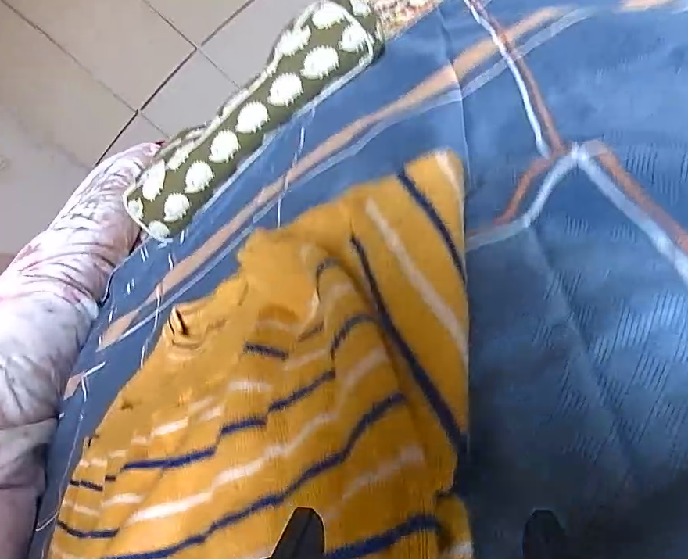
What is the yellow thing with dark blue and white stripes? A knitted sweater
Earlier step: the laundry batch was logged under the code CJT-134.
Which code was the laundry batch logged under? CJT-134
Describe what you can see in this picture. A striped mustard-yellow knitted garment lies on a blue patterned sheet, with a green and white printed cushion and a pale bundle of fabric along the edge and a tiled floor beyond.
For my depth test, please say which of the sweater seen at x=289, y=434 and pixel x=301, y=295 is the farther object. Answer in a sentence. Between the sweater seen at x=289, y=434 and pixel x=301, y=295, the object deeper in the scene is pixel x=301, y=295.
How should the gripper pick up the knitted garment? Pinch a raised fold of the fabric gently and lift slowly so the knit doesn't snag or stretch.
